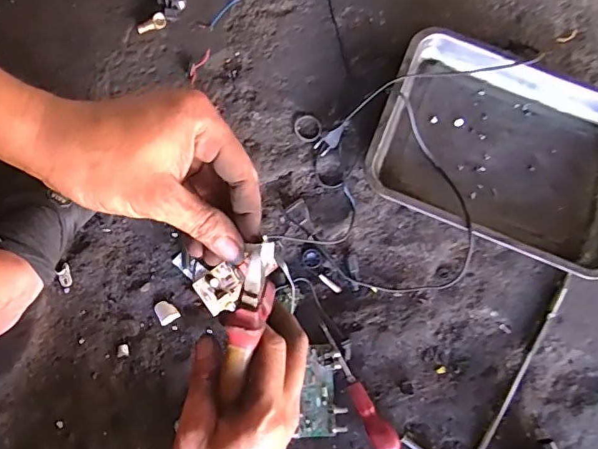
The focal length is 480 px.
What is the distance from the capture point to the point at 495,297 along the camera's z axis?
662 millimetres

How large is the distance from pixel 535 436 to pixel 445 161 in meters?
0.378

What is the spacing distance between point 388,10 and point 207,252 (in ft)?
1.904

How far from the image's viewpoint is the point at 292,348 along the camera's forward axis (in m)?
0.352

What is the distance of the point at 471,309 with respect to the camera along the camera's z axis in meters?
0.661

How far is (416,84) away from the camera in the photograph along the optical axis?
2.326ft

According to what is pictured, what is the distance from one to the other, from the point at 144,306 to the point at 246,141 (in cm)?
26.4

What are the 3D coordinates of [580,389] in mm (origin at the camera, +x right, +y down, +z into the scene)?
(365, 215, 646)

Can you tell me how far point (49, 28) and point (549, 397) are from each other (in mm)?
874

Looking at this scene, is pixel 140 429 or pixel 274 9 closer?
pixel 140 429

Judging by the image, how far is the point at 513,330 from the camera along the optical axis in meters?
0.655

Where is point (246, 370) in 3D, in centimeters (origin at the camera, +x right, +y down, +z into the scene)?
(-3.6, 10.0, 32.5)

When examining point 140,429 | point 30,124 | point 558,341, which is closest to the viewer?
point 30,124

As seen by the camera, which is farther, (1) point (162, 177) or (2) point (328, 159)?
(2) point (328, 159)

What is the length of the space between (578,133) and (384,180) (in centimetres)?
29.1

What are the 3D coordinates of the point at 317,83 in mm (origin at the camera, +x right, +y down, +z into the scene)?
(25, -204, 701)

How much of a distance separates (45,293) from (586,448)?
719 millimetres

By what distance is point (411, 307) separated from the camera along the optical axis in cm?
65.6

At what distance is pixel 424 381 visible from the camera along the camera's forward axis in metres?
0.631

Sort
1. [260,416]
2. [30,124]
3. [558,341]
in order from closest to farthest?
[30,124]
[260,416]
[558,341]

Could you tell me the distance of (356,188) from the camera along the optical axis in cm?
67.9

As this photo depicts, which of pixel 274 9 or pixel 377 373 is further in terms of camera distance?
pixel 274 9

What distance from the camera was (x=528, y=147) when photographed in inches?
28.01
